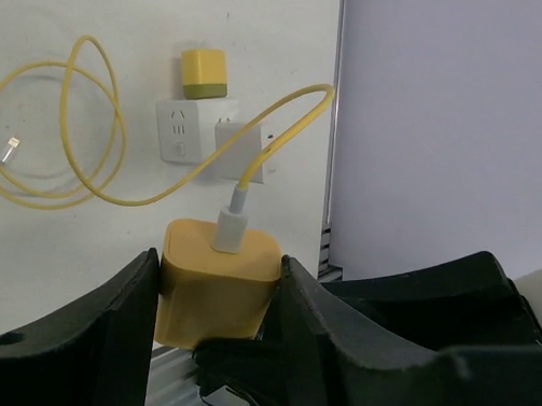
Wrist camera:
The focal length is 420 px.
how far left or right do the fingers have to go to be in line with the white plug at (x=186, y=122)
(in centimeters)
Answer:
left: 4.6
fingertips to the white plug at (x=186, y=122), forward component along the approach axis only, in centimeters?
Answer:
23.8
How far is it from the fingertips to the yellow plug at (x=217, y=292), in centimeters?
Answer:
1.0
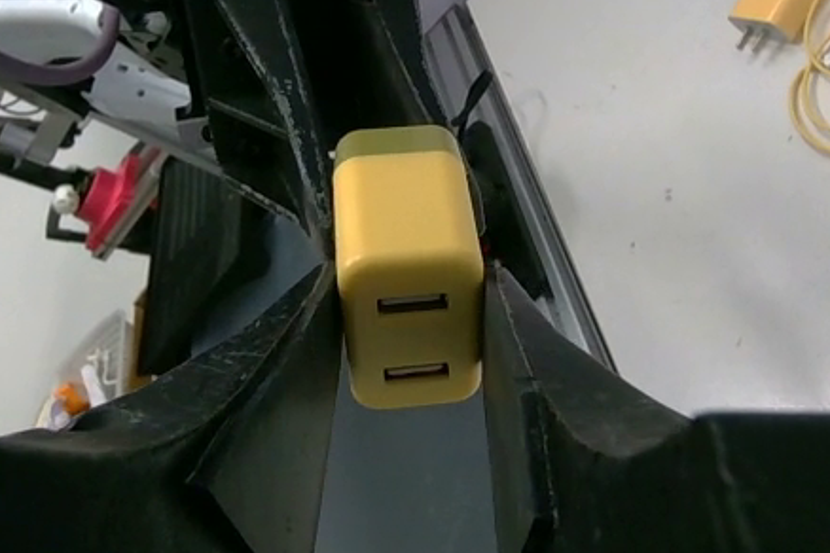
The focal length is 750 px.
how far left or right do the fingers have to go to be in line with the yellow adapter at (x=412, y=267)
(in centimeters)
Answer:
right: 0.1
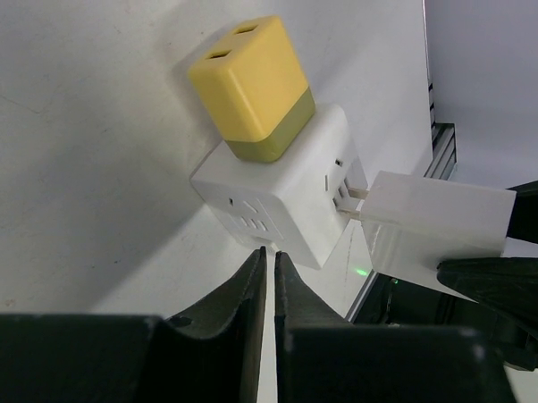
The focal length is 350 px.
how far left or right do the fingers have to go to be in line with the white plug at (x=279, y=205)
(in centimeters)
Answer:
right: 0.4
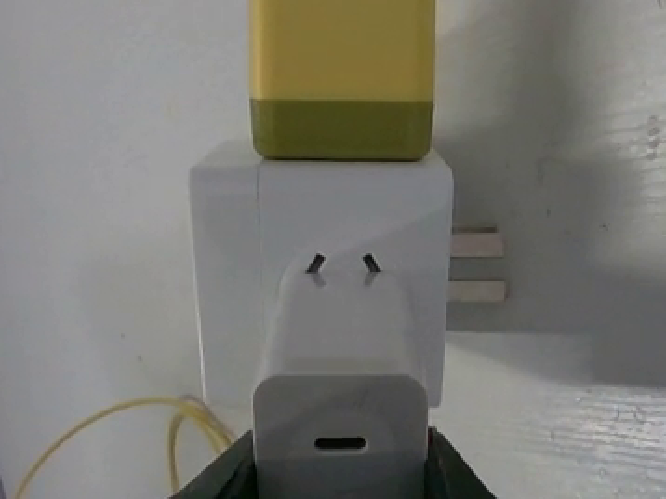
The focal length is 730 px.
how far left or right do the fingers have to go to be in line with the white socket block at (x=265, y=216)
(in centimeters)
Answer:
left: 1.8
